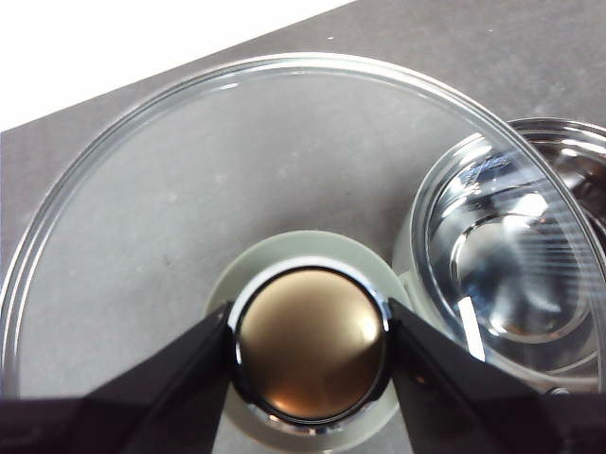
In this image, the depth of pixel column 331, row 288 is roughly 0.108 metres.
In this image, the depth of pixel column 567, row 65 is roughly 0.568 metres.
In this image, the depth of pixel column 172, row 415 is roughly 0.082 metres.
